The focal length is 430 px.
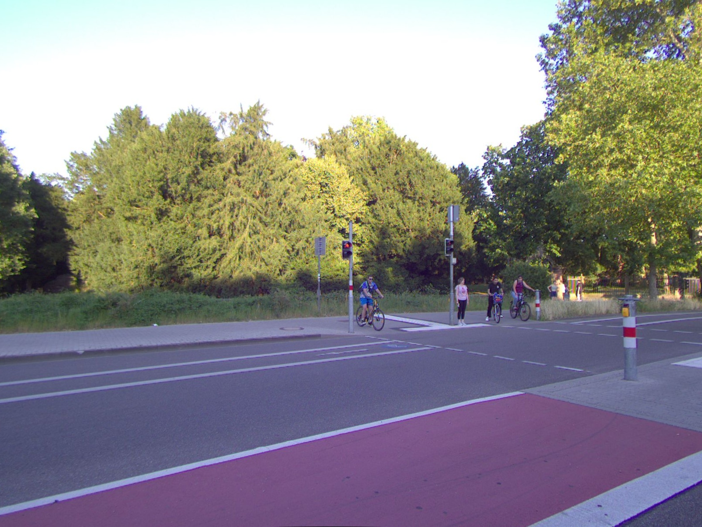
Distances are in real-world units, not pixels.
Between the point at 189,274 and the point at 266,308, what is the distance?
18.1m

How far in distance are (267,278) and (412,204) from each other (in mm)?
14158

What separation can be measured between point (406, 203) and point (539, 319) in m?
22.2

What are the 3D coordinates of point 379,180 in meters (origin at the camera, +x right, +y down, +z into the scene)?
(2.76, -7.75, 42.49)

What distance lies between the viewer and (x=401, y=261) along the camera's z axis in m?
42.0

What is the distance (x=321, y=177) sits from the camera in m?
39.7

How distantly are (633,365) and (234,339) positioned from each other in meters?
8.82

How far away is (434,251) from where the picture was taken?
42.0 metres

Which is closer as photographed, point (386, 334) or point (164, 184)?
point (386, 334)

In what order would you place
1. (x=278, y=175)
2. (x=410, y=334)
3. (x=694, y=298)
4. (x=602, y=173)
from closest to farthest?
(x=410, y=334) → (x=602, y=173) → (x=694, y=298) → (x=278, y=175)

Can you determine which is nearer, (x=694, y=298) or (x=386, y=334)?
(x=386, y=334)

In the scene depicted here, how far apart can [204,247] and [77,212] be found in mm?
14457

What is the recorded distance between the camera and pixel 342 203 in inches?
1493

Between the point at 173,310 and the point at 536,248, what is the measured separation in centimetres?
3379

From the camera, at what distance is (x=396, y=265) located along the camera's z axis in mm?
39505

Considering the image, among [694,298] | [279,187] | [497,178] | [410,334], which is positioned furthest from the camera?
[497,178]

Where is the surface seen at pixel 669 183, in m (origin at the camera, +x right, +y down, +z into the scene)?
(16.97, -4.10, 23.95)

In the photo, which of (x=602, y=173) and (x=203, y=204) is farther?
(x=203, y=204)

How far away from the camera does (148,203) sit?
31091mm

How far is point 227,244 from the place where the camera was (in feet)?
115

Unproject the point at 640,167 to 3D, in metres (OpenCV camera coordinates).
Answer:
(15.77, -5.06, 24.42)

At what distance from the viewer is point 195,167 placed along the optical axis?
37.2 meters

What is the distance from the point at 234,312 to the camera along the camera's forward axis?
54.4 ft
